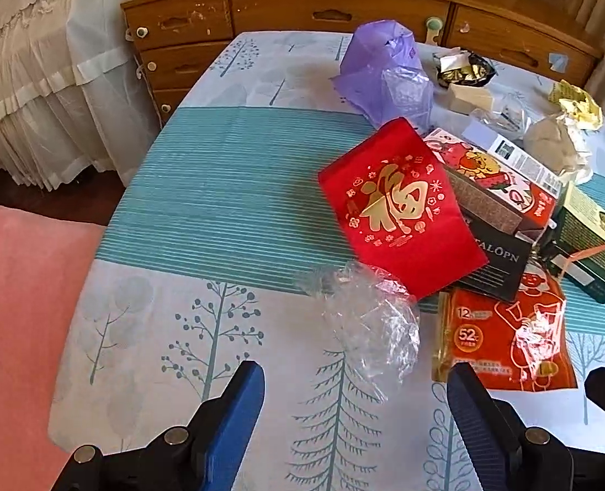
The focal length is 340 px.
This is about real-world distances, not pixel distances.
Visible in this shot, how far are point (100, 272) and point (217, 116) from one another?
0.230m

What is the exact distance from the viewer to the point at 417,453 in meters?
0.195

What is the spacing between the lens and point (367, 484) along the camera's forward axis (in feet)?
0.619

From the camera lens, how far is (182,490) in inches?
2.29

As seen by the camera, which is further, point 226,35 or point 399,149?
point 226,35

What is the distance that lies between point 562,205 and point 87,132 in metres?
1.425

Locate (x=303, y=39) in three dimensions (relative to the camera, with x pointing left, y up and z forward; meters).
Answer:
(0.012, 0.353, 0.501)

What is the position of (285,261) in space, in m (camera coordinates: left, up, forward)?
(0.015, -0.014, 0.284)

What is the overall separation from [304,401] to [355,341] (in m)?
0.060

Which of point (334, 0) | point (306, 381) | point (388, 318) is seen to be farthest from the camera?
point (334, 0)

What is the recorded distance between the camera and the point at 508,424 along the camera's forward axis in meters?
0.069

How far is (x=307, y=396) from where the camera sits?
226 millimetres

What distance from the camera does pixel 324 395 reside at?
226 mm

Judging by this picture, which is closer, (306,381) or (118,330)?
(306,381)

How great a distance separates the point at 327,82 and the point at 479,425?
439 mm

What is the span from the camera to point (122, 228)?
32.3 centimetres

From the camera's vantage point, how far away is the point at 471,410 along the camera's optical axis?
8.3cm

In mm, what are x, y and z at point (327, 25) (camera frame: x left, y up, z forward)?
(-37, 511, 659)

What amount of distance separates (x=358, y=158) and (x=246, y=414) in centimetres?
22.4

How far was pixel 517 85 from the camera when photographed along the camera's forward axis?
41.6cm

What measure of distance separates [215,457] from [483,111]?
40.3 cm

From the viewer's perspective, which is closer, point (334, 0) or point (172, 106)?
point (334, 0)

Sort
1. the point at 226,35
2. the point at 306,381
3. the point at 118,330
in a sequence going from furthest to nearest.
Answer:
the point at 226,35 > the point at 118,330 > the point at 306,381
